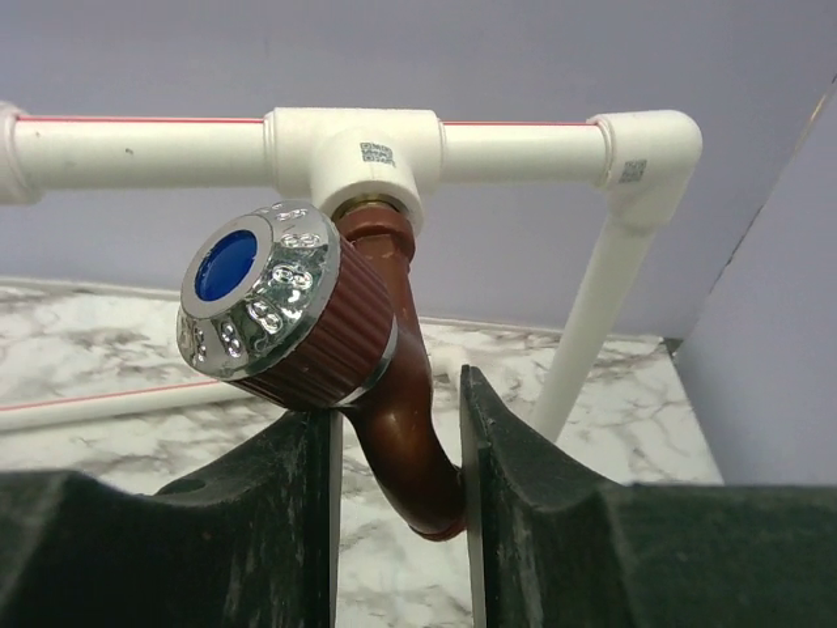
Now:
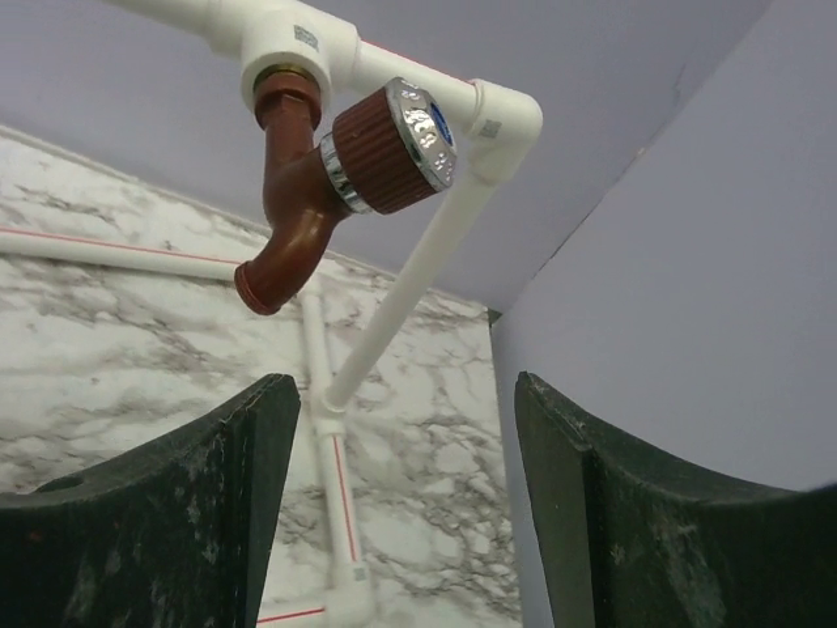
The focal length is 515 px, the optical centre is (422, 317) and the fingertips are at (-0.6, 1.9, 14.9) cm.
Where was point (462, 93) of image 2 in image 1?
[583, 141]
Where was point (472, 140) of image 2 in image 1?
[612, 190]
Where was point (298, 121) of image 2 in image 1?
[386, 262]
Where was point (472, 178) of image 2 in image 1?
[622, 231]
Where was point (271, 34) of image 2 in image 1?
[336, 166]
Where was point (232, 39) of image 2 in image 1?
[298, 184]
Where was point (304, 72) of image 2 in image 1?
[382, 197]
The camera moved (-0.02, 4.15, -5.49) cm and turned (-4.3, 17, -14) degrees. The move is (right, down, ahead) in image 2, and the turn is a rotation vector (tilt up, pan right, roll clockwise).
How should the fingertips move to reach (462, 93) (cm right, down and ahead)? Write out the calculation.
In image 1: (583, 141)
Lens distortion: small
With the camera's turn undone = (583, 141) rotated by (4.3, -17, 14) degrees = (469, 133)
Parallax in y = 133 - 93 = 40 px
Pixels from centre = 133 - 317 = -184 px
Depth = (focal length * move down - pixels from centre * move ahead) / parallax = (515 * 4.15 - (-184) * (-5.49)) / 40 = (2137.25 - 1010.16) / 40 = 1127.09 / 40 = 28.2 cm
Right of the camera = (x - centre x) * depth / focal length = (462 - 422) * 28.2 / 515 = 2.2 cm
Down from the camera = (y - centre y) * depth / focal length = (93 - 317) * 28.2 / 515 = -12.3 cm
From the fingertips = (right, down, depth) - fingertips = (2.2, -12.3, 28.2) - (-0.6, 1.9, 14.9) = (2.8, -14.2, 13.3) cm
Is that point where the fingertips would close? no
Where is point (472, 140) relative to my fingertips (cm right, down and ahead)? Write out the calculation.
In image 1: (612, 190)
Lens distortion: small
With the camera's turn undone = (612, 190) rotated by (4.3, -17, 14) degrees = (482, 188)
Parallax in y = 188 - 140 = 48 px
Pixels from centre = 188 - 317 = -129 px
Depth = (focal length * move down - pixels from centre * move ahead) / parallax = (515 * 4.15 - (-129) * (-5.49)) / 48 = (2137.25 - 708.21) / 48 = 1429.04 / 48 = 29.8 cm
Right of the camera = (x - centre x) * depth / focal length = (472 - 422) * 29.8 / 515 = 2.9 cm
Down from the camera = (y - centre y) * depth / focal length = (140 - 317) * 29.8 / 515 = -10.2 cm
From the fingertips = (right, down, depth) - fingertips = (2.9, -10.2, 29.8) - (-0.6, 1.9, 14.9) = (3.5, -12.1, 14.9) cm
Is that point where the fingertips would close? no
